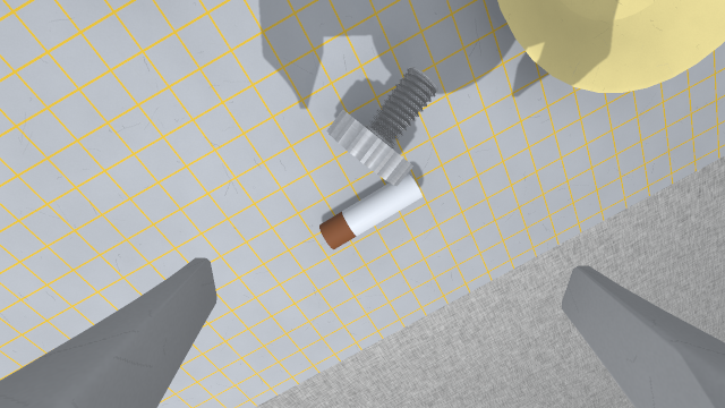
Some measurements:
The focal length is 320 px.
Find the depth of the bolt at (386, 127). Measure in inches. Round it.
6 inches
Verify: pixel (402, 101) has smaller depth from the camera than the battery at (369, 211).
yes
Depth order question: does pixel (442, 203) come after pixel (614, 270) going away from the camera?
no
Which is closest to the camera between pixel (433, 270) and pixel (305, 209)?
pixel (305, 209)
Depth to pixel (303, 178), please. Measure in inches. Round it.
8 inches
